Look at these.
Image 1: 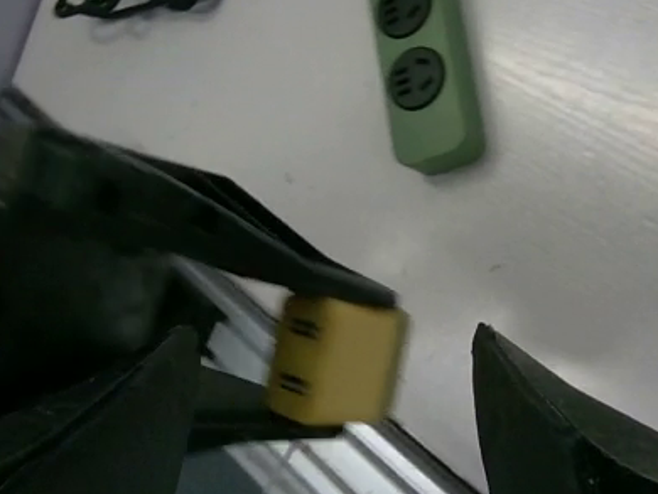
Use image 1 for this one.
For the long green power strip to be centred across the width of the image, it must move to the left.
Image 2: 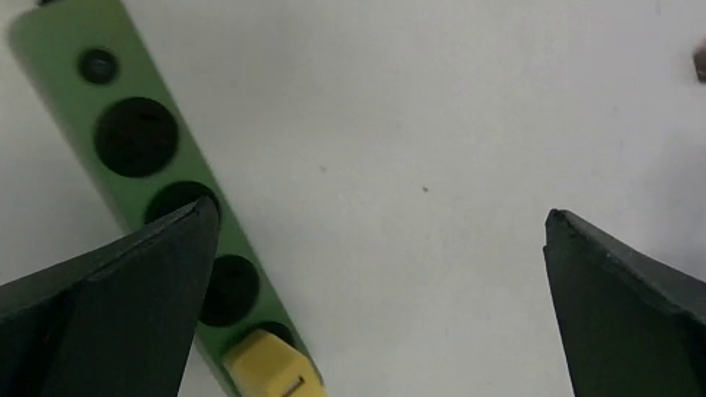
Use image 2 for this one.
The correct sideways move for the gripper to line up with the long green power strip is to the left.
